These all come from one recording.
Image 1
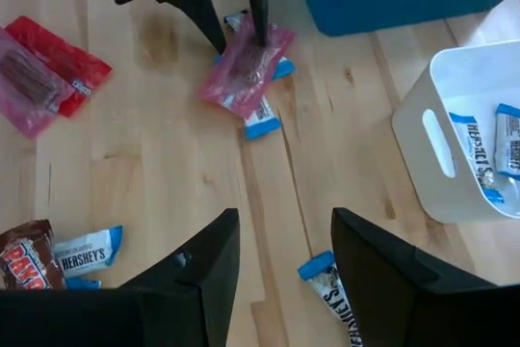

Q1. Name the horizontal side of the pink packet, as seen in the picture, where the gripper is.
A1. right

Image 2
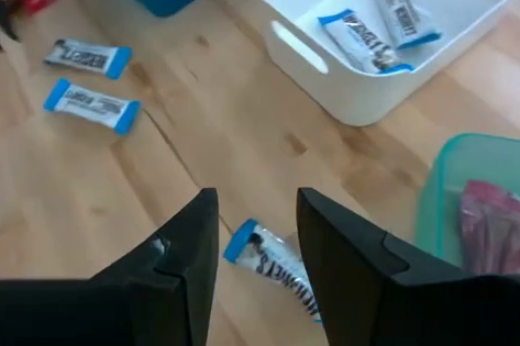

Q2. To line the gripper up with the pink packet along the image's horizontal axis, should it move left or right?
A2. right

